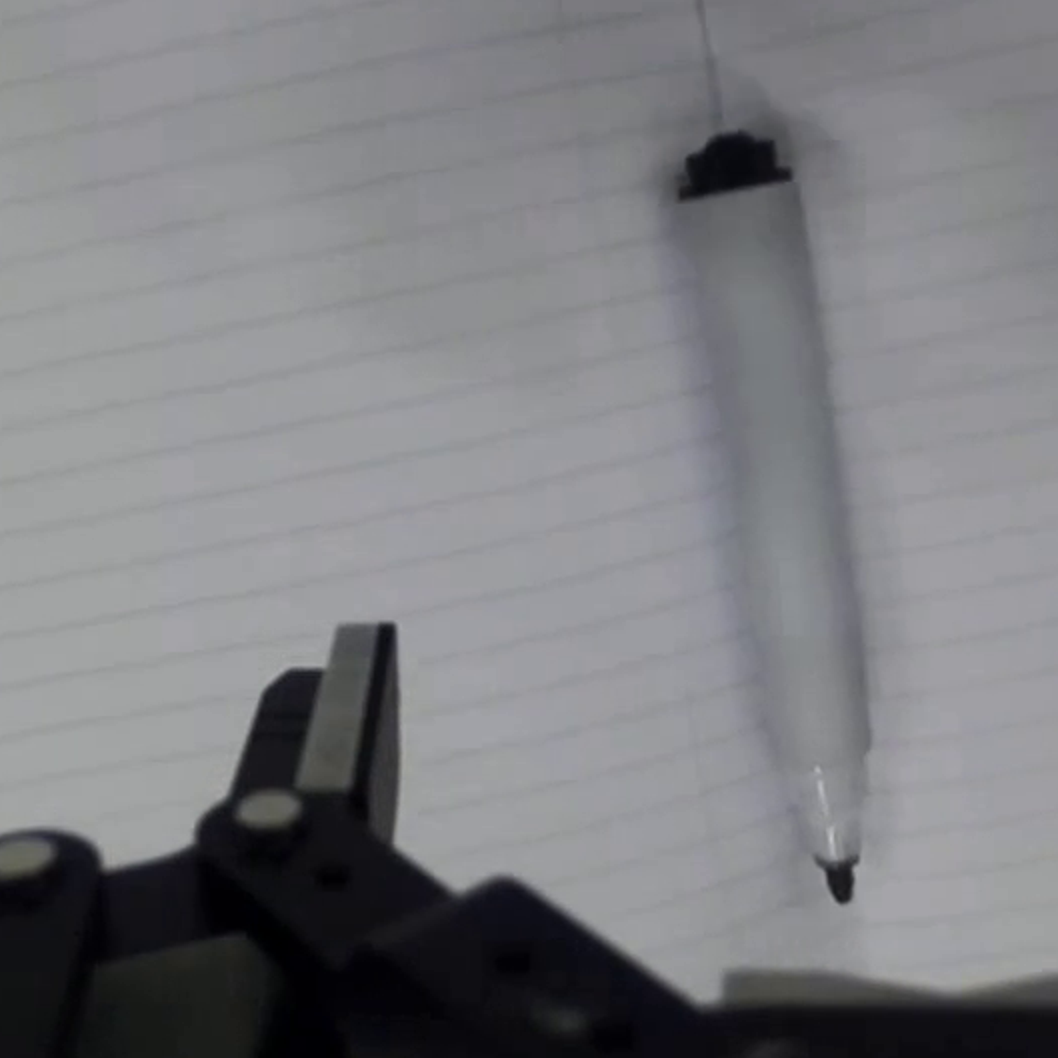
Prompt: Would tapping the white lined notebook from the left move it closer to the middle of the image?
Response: yes

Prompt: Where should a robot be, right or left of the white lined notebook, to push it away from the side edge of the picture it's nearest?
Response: left

